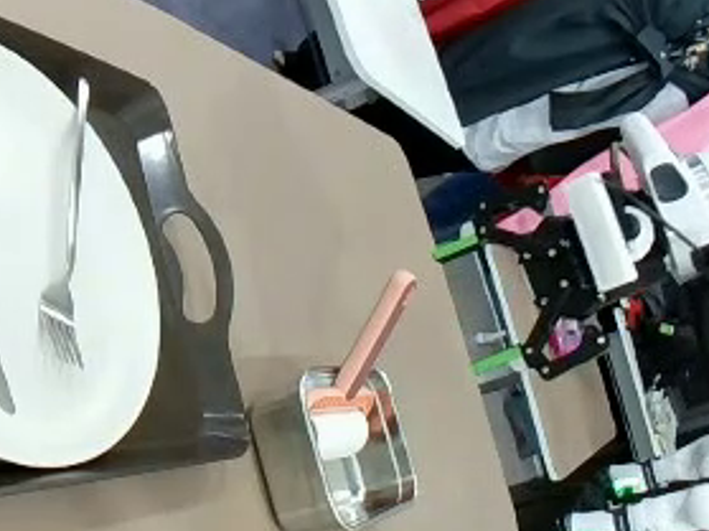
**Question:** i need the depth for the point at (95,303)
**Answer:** 539 millimeters

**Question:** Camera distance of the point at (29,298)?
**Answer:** 490 millimeters

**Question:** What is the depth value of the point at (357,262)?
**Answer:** 1017 millimeters

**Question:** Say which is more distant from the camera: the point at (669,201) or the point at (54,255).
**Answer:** the point at (669,201)

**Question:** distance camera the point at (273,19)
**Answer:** 3398 millimeters

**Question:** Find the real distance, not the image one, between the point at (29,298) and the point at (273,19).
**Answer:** 3061 millimeters

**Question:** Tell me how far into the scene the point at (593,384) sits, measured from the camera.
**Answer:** 2871 millimeters

